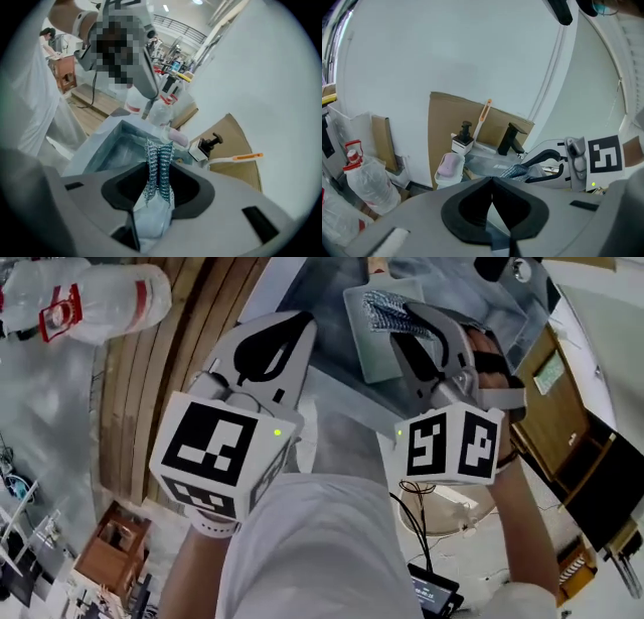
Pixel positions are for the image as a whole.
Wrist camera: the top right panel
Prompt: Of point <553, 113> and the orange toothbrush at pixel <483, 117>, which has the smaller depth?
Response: The orange toothbrush at pixel <483, 117> is closer to the camera.

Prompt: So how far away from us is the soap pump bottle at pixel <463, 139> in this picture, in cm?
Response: Roughly 34.3 centimetres.

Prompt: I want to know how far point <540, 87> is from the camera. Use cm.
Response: Point <540, 87> sits about 43.5 centimetres away.

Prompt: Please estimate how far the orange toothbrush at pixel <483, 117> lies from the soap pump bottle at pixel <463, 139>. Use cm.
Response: ~15.5 centimetres

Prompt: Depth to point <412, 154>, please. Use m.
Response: About 0.580 metres from the camera.

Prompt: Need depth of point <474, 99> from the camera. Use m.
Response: Roughly 0.451 metres.

